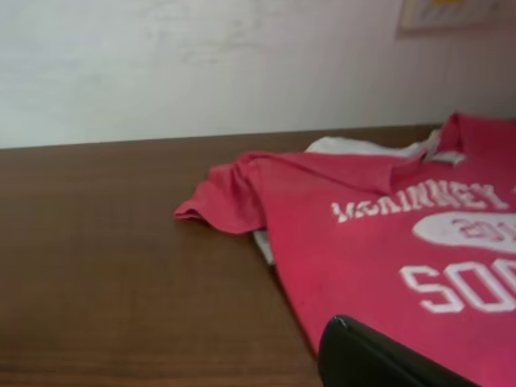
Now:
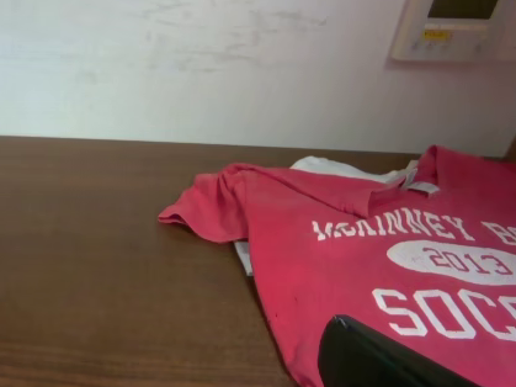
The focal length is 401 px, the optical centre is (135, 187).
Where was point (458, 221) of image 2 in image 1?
[489, 188]
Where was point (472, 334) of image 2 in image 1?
[512, 305]
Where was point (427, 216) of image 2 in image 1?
[455, 186]
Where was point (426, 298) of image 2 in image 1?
[460, 272]
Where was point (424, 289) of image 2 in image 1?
[456, 262]
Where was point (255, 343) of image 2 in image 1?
[282, 332]
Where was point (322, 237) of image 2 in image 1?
[343, 218]
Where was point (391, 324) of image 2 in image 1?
[423, 302]
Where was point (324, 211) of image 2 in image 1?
[344, 192]
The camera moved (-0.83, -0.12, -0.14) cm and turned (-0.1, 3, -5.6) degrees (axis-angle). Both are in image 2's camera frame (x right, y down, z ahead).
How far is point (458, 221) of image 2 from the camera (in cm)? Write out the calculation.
Match in image 1: (489, 188)
Lens distortion: small
Without the rotation = (489, 188) rotated by (0.1, -3, 5.6) degrees = (452, 219)
Parallax in x = 452 - 458 = -6 px, too small to triangulate
Depth ≈ 44.5 cm
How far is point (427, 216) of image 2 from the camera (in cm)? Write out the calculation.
Match in image 1: (455, 186)
Lens distortion: small
Without the rotation = (455, 186) rotated by (0.1, -3, 5.6) degrees = (421, 214)
Parallax in x = 421 - 427 = -6 px, too small to triangulate
Depth ≈ 44.7 cm
